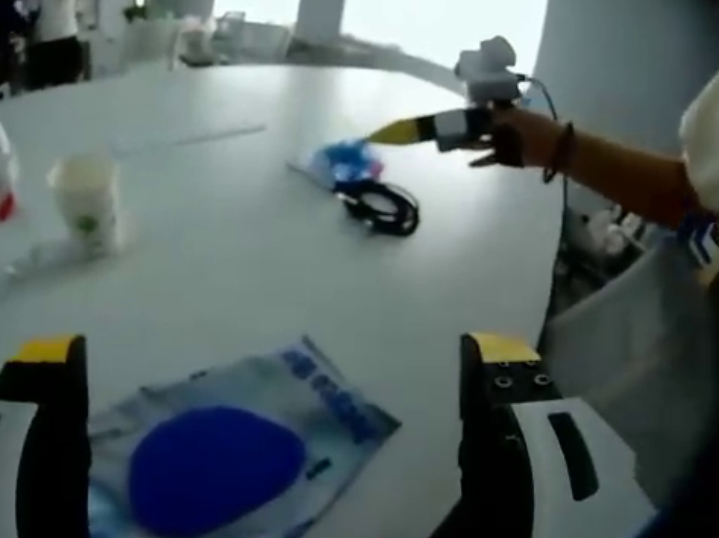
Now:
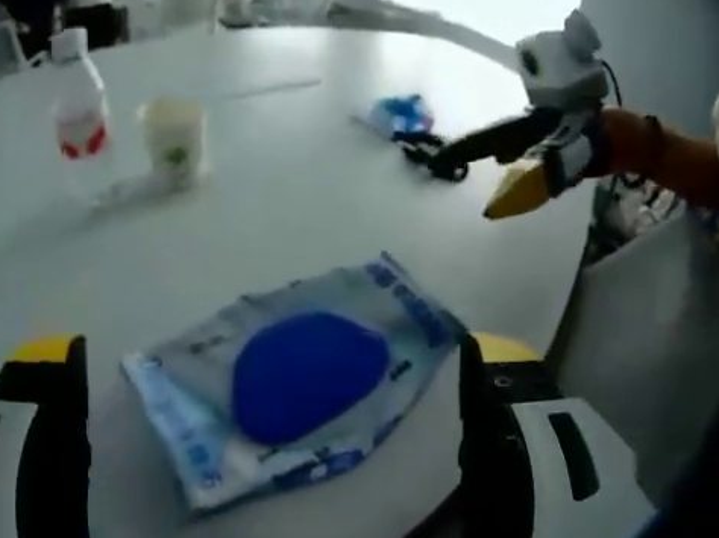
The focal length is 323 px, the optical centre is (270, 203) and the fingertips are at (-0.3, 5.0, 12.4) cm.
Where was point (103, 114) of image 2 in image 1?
[11, 180]
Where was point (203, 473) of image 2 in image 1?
out of view
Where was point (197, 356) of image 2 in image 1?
[95, 447]
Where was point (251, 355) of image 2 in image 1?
[148, 450]
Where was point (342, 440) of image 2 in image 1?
[250, 537]
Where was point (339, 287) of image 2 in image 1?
[249, 378]
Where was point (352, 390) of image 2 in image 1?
[261, 489]
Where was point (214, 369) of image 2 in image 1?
[111, 461]
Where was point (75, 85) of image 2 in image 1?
out of view
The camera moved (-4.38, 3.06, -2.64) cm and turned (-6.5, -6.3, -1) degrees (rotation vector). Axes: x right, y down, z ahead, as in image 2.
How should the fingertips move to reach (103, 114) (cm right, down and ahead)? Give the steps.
In image 1: (11, 180)
Lens distortion: too large to triangulate
Depth ≈ 24.5 cm
Right of the camera ≈ -14.5 cm
Down from the camera ≈ -7.7 cm
From the fingertips = (right, down, depth) - fingertips = (-14.5, -7.7, 24.5) - (-0.3, 5.0, 12.4) = (-14.2, -12.7, 12.1) cm
Between the fingers? no
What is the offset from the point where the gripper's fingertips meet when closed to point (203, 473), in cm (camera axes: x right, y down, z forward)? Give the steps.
In image 1: out of view, so can't triangulate
Depth ≈ 11.9 cm
Right of the camera ≈ -3.5 cm
Down from the camera ≈ 13.9 cm
From the fingertips = (right, down, depth) - fingertips = (-3.5, 13.9, 11.9) - (-0.3, 5.0, 12.4) = (-3.2, 8.9, -0.5) cm
Between the fingers? no
